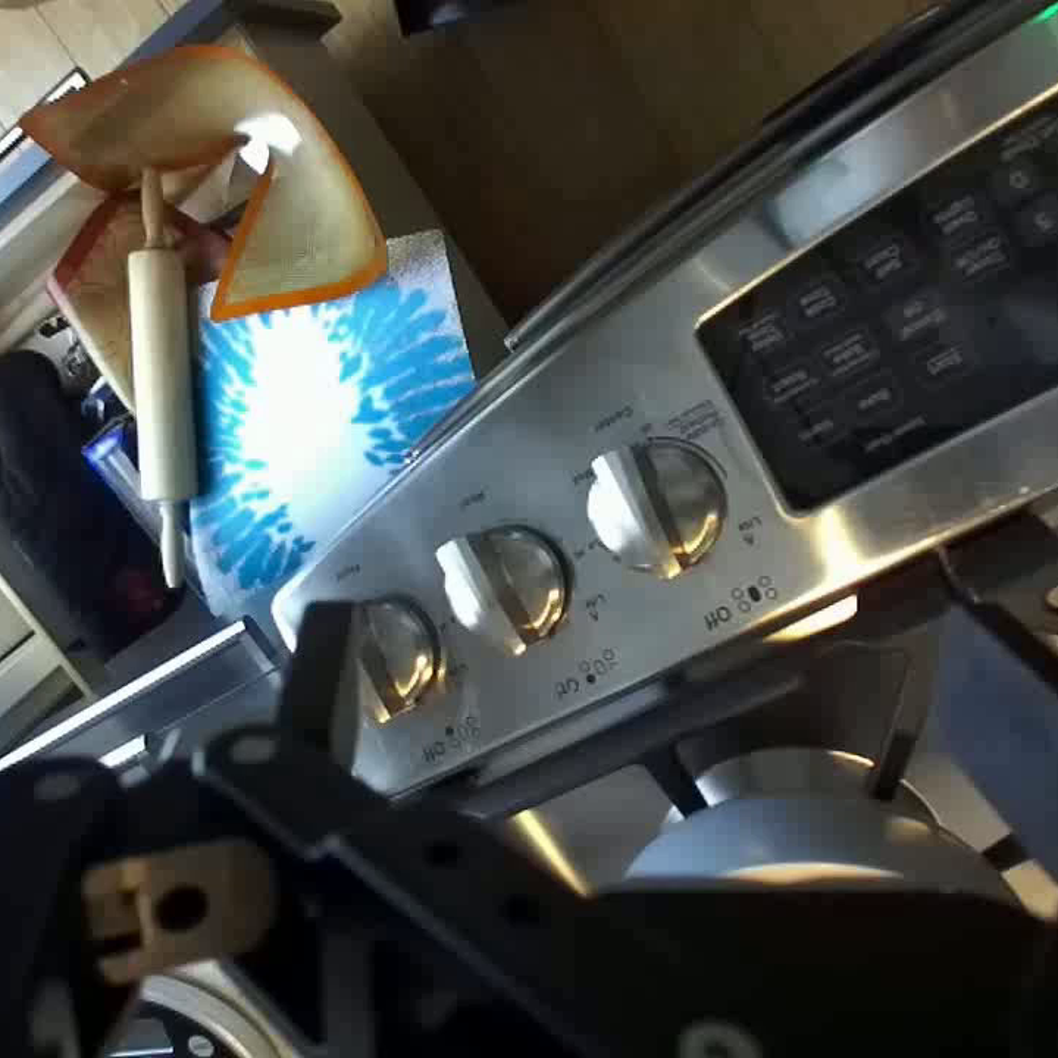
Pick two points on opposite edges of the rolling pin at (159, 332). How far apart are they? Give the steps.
Actual size ≈ 46.9 cm
Edges: (152, 171), (172, 586)
Size in pixels = √((172 − 152)² + (586 − 171)²) = 415 px
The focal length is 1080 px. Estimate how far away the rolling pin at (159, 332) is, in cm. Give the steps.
Distance from the camera = focal length × actual size / size in pixels = 1080 × 46.9 / 415 = 122.1 cm
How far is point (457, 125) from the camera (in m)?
1.261
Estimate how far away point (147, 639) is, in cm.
130.7
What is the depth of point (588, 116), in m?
1.225
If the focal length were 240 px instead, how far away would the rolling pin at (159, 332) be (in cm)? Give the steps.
Distance from the camera = focal length × actual size / size in pixels = 240 × 46.9 / 415 = 27.1 cm
